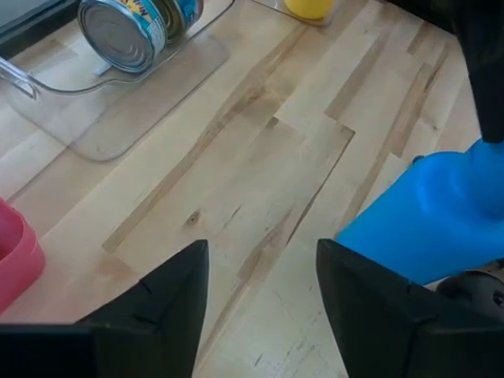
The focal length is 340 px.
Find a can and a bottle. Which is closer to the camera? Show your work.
Can: pixel (122, 25), depth ≈ 32.3 cm
Bottle: pixel (442, 225), depth ≈ 18.6 cm
Comparison: 18.6 < 32.3
Closer to the camera: bottle
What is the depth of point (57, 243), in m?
0.29
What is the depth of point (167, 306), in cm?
6.4
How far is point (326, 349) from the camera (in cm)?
27.5
